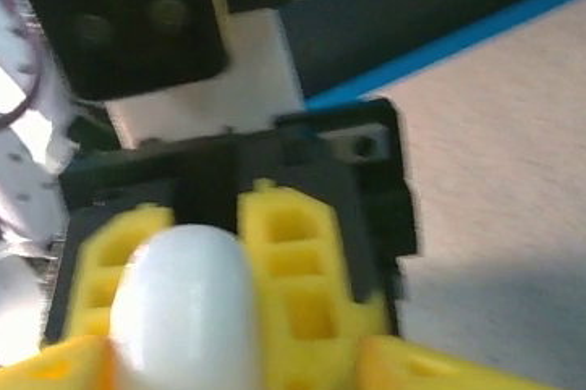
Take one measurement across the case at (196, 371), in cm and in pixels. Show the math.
True size ≈ 2.0 cm
Edges: (115, 378), (261, 367)
Size in pixels = √((261 - 115)² + (378 - 367)²) = 146 px
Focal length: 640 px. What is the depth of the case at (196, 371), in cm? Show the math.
Distance = focal length · true size / size in pixels = 640 · 2.0 / 146 = 8.8 cm
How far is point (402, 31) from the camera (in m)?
0.78
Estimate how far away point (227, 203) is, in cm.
17.0
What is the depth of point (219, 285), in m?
0.09
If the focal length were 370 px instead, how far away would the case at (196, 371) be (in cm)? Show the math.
Distance = focal length · true size / size in pixels = 370 · 2.0 / 146 = 5.1 cm
